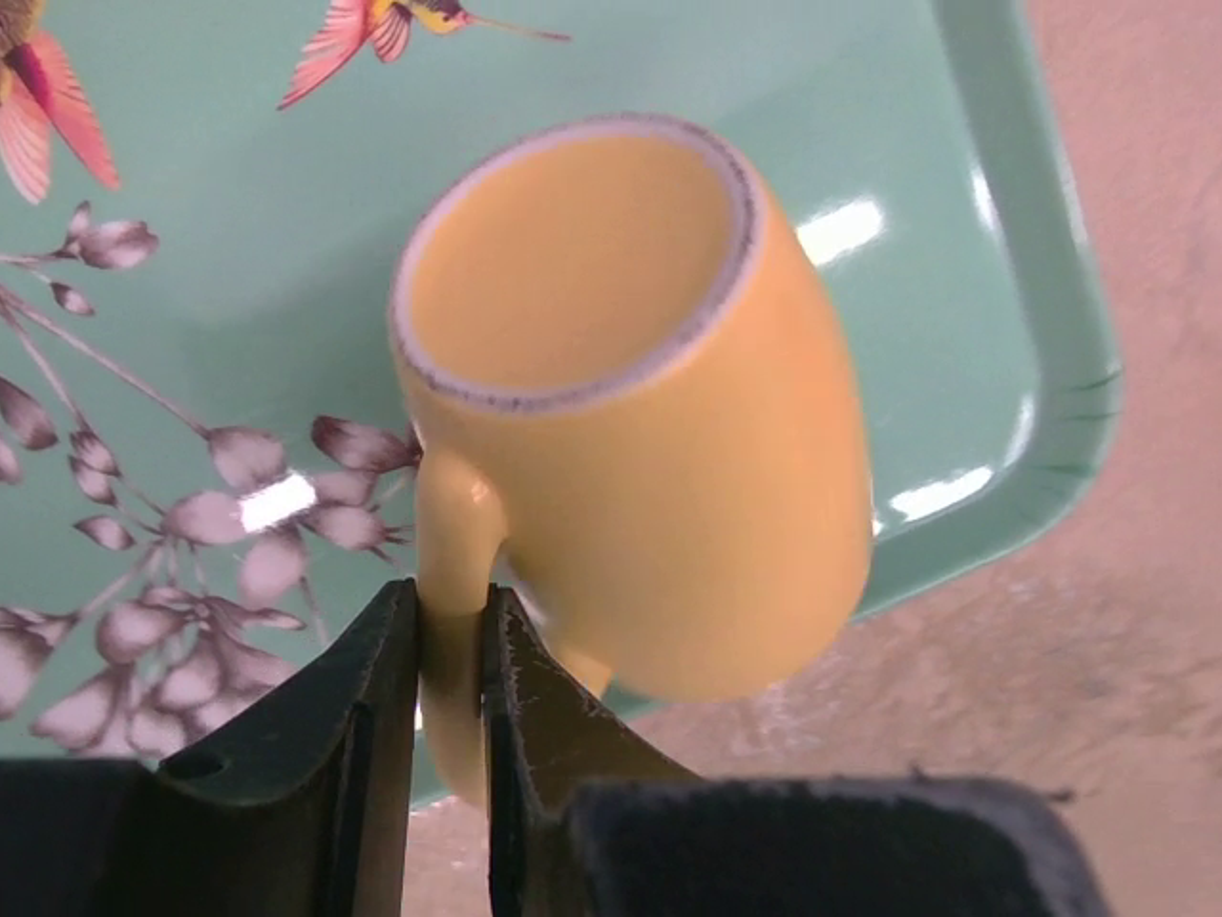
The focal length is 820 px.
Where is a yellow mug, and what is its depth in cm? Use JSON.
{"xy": [667, 440], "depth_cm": 12.6}
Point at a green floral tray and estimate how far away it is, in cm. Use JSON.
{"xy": [149, 172], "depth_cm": 20.6}
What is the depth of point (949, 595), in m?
0.24
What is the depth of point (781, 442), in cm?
13.6
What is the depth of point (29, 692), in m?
0.22
